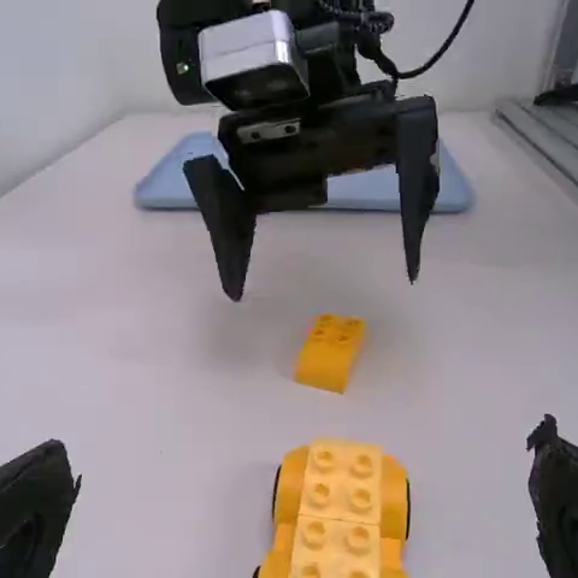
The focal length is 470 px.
How much more must the gripper move forward for its fingers to be level with the small yellow block at (328, 352)? Round it. Don't use digits.
Answer:
Seventeen centimetres
Sighting down the gripper, is the small yellow block at (328, 352) within 4 centimetres of that line? True or false?
Answer:
False
